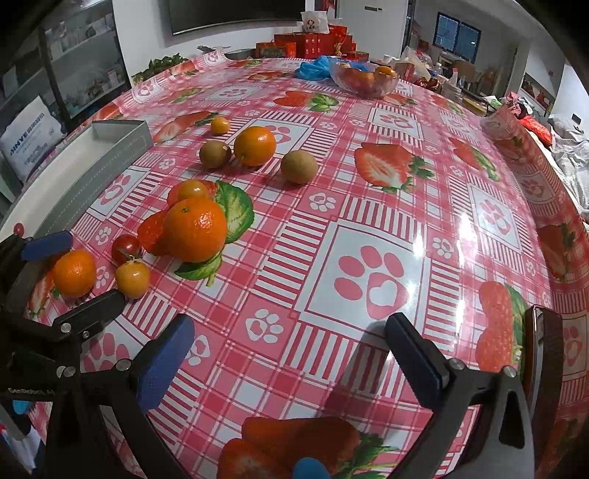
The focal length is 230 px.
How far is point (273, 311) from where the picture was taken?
117 millimetres

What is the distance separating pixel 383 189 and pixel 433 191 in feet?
0.183

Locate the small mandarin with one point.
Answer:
(74,273)

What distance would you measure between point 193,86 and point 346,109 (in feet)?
1.069

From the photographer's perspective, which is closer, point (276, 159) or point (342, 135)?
point (276, 159)

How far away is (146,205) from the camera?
0.527 ft

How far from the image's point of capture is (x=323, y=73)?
325mm

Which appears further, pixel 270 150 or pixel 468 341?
pixel 270 150

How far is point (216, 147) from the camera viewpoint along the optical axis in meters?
0.165

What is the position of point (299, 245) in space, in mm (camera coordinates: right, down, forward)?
(6, -4, 139)

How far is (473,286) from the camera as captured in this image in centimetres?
12.1

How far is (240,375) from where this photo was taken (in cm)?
9.9

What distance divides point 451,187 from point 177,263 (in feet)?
0.801

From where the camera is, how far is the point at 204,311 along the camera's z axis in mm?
117

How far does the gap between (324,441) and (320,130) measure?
0.850 feet

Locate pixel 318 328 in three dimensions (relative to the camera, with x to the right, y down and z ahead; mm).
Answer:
(16, 39, 112)

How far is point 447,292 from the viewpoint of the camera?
120 mm

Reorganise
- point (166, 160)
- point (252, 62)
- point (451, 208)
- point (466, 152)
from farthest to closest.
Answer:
1. point (252, 62)
2. point (466, 152)
3. point (166, 160)
4. point (451, 208)
